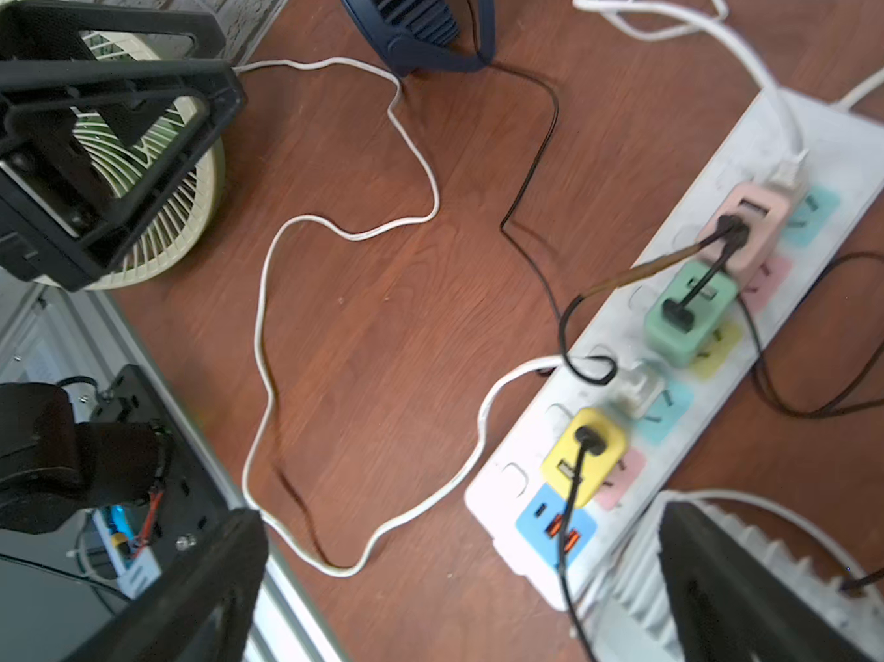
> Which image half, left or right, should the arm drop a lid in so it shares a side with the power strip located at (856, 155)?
right
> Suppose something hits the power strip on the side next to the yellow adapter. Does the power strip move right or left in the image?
right
